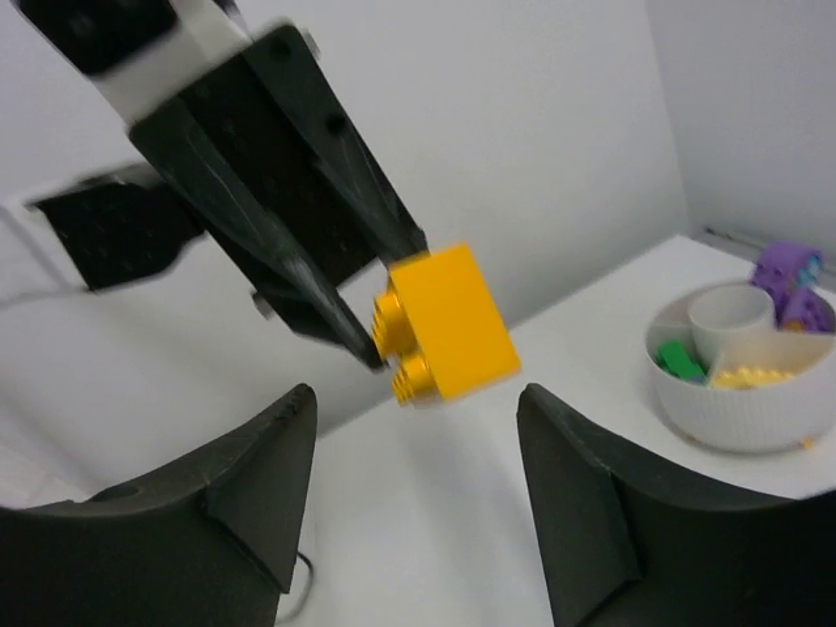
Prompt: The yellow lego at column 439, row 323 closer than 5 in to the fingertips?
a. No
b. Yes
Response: b.

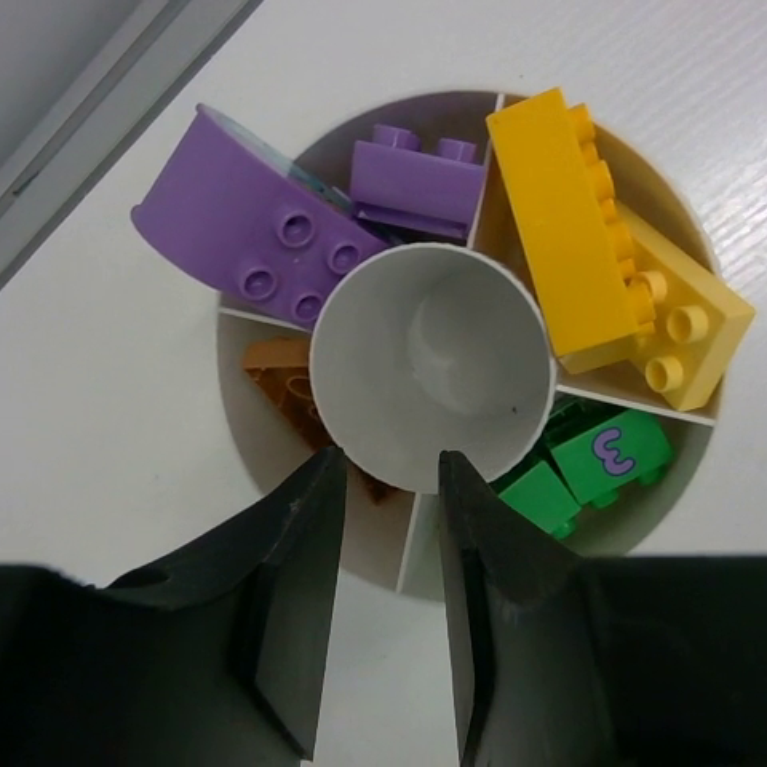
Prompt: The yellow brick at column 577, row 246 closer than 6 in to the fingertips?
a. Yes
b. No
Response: a.

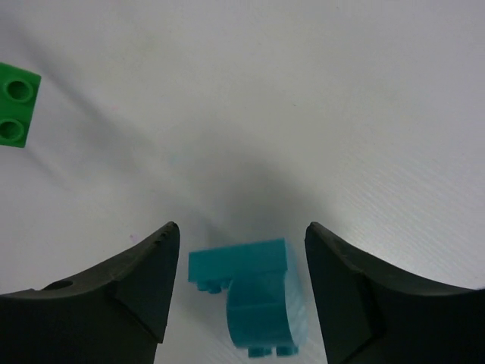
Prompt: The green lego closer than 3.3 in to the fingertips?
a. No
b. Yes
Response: a.

